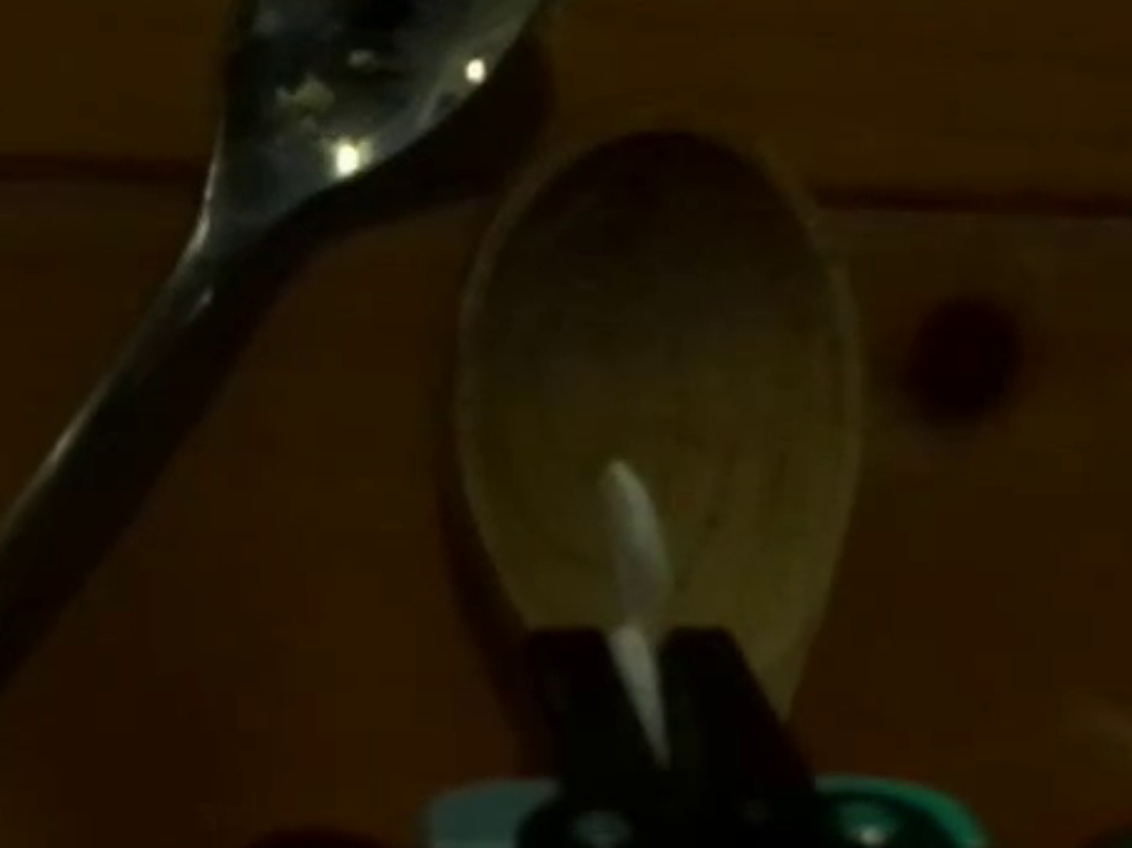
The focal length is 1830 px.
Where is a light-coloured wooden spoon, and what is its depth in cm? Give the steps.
Position in the image: (657, 357)
Edges: (460, 351), (859, 451)
Apparent size = sqrt((859 - 460)**2 + (451 - 351)**2) = 411 px
Actual size ~ 5.4 cm
Distance = focal length * actual size / apparent size = 1830 * 5.4 / 411 = 24.0 cm
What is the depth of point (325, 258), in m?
0.227
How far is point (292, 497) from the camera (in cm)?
22.8
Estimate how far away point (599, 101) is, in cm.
23.4
